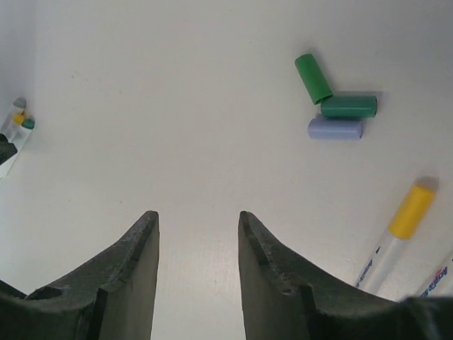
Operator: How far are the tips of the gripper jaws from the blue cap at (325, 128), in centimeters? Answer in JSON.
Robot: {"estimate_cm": 11.6}
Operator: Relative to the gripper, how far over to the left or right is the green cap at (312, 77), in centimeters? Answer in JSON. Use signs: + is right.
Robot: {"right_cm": 6.8}
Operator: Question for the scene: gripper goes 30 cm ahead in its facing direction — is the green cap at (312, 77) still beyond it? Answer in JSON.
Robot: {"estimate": false}
